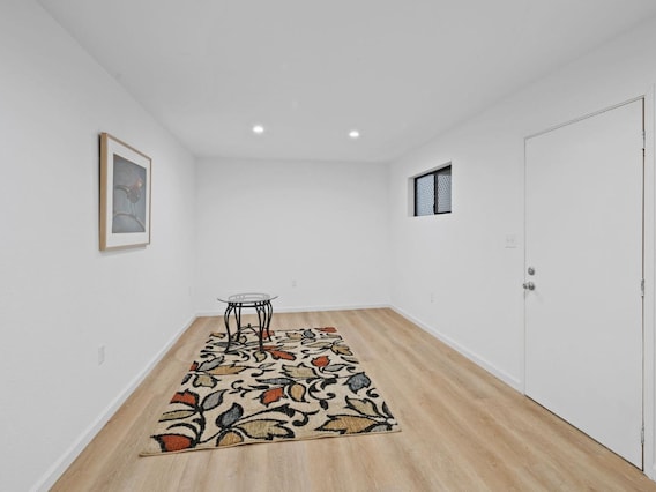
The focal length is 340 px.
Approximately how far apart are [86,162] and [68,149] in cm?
18

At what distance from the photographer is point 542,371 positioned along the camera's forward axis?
2.53 metres

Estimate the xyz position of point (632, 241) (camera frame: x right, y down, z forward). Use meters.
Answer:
(1.73, -0.02, 1.91)

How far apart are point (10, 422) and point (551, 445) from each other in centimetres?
285

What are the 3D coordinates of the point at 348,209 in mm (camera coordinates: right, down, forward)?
(341, -615, 5690)

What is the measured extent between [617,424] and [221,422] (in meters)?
2.47

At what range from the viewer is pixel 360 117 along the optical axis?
3421mm

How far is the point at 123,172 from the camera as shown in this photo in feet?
8.46

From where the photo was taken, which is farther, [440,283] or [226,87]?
[440,283]

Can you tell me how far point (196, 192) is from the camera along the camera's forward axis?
523 centimetres

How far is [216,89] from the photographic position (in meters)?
2.73

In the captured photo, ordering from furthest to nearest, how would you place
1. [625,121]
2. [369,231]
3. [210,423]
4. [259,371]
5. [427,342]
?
1. [369,231]
2. [427,342]
3. [259,371]
4. [210,423]
5. [625,121]

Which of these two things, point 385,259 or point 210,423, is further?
point 385,259

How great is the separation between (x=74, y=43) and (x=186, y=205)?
2.77 meters

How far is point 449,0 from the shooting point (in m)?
1.67

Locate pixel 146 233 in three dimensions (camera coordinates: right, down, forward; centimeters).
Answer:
(-165, -11, 306)

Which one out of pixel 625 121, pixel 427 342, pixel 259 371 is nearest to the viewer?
pixel 625 121

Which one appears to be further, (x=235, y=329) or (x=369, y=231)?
(x=369, y=231)

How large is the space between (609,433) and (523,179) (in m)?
1.81

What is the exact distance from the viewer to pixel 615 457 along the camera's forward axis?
1.95m

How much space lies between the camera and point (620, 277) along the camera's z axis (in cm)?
198

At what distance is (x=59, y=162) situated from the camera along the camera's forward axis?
1.85m

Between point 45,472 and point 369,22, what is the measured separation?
2.89 meters
